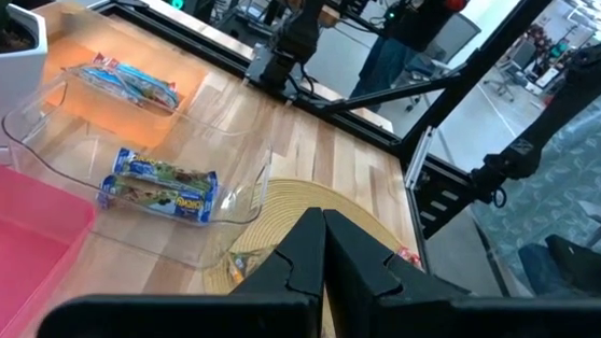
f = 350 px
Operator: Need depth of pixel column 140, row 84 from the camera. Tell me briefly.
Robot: Pixel column 140, row 84 is at a depth of 536 mm.
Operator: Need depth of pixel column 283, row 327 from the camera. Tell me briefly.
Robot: Pixel column 283, row 327 is at a depth of 35 mm.
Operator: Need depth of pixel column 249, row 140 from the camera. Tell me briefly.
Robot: Pixel column 249, row 140 is at a depth of 635 mm.
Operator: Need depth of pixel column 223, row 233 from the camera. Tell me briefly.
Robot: Pixel column 223, row 233 is at a depth of 457 mm.
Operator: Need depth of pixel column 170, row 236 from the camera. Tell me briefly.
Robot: Pixel column 170, row 236 is at a depth of 418 mm.
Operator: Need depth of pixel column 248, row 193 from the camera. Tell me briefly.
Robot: Pixel column 248, row 193 is at a depth of 535 mm.
